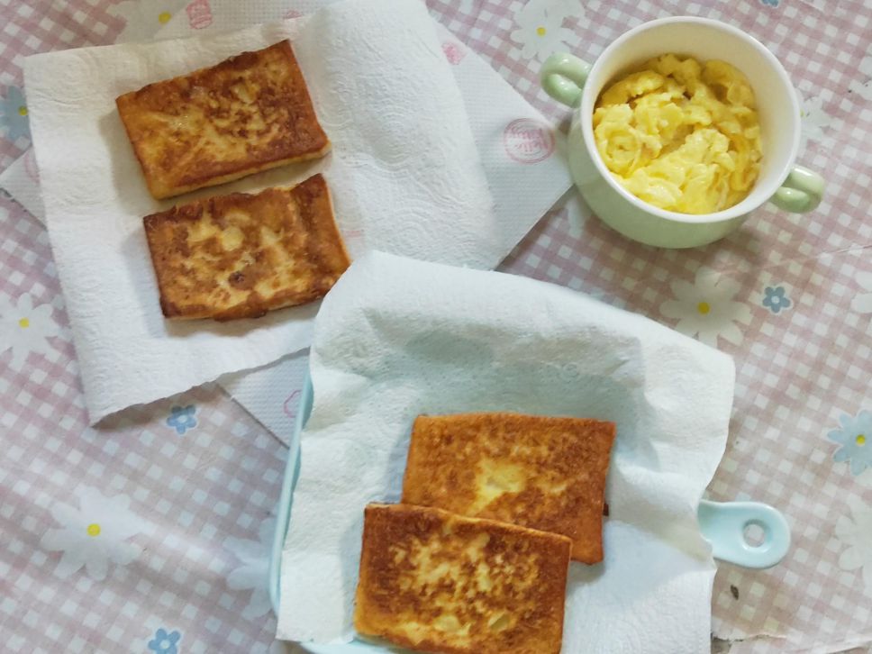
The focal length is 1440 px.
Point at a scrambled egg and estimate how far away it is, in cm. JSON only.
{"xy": [680, 133], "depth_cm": 73.8}
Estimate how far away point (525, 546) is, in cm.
72.1
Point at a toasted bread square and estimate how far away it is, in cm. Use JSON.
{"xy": [223, 122], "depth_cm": 78.1}
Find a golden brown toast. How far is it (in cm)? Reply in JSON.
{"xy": [514, 471], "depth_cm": 73.7}
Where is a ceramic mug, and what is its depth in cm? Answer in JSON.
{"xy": [703, 49], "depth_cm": 74.5}
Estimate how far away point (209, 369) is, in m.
0.759
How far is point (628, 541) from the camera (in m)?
0.731
